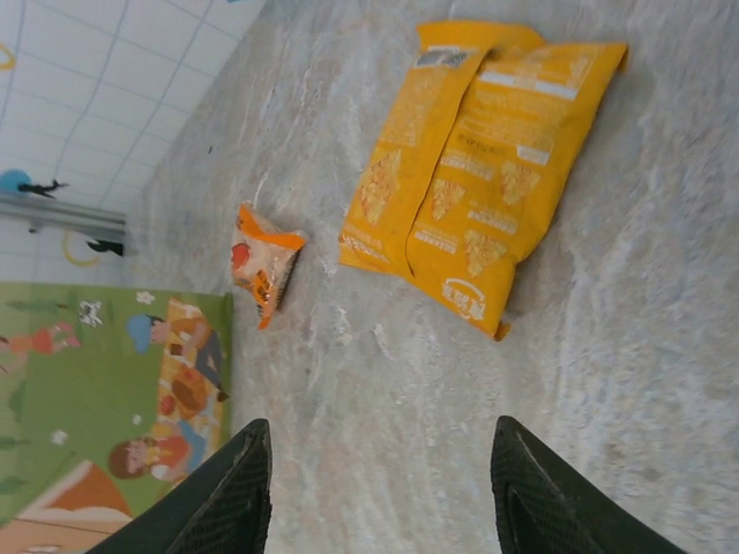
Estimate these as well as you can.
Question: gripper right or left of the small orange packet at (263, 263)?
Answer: Right

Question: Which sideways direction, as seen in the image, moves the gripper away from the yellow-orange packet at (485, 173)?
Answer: Left

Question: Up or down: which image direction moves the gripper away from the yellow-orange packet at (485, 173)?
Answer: Down

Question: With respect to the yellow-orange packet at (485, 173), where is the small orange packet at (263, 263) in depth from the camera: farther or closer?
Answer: Farther

